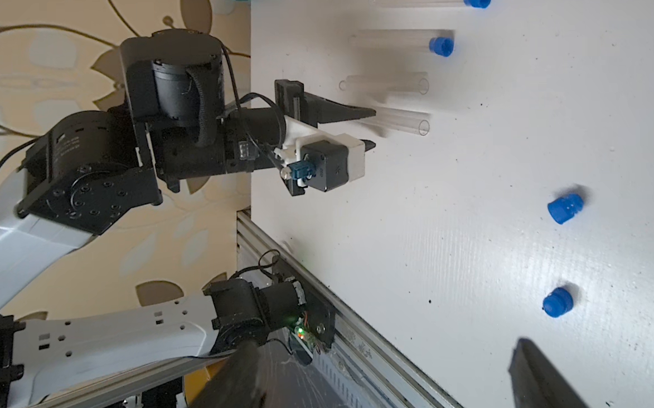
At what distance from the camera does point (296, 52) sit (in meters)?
0.546

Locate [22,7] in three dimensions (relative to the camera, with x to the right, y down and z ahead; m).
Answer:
(-0.466, -0.288, 0.615)

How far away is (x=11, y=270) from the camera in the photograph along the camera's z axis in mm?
354

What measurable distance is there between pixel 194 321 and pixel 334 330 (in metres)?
0.188

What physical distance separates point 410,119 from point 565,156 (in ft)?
0.512

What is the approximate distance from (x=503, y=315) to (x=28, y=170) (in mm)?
419

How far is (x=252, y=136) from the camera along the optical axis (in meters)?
0.367

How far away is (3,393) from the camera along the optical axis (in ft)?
1.432

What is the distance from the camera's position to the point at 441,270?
14.35 inches

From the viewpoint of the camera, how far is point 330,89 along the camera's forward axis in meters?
0.481

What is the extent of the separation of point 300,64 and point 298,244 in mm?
263

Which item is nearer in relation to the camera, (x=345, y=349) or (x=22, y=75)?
(x=345, y=349)

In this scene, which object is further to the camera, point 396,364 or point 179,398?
point 179,398

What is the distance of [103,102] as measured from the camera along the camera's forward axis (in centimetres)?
70.5

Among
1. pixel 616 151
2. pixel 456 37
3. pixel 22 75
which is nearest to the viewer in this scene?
pixel 616 151

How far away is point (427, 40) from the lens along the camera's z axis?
0.334 meters

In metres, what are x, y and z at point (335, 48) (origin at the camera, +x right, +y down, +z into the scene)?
(0.013, -0.187, 0.460)

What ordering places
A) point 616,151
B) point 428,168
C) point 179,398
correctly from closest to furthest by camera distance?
point 616,151 < point 428,168 < point 179,398

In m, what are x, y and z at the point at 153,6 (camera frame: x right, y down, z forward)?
(-0.311, -0.339, 0.691)

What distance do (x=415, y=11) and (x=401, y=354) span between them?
348mm

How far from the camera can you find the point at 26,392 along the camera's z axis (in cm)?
45.2

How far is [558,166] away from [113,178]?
1.114 ft

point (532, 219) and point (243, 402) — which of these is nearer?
point (243, 402)
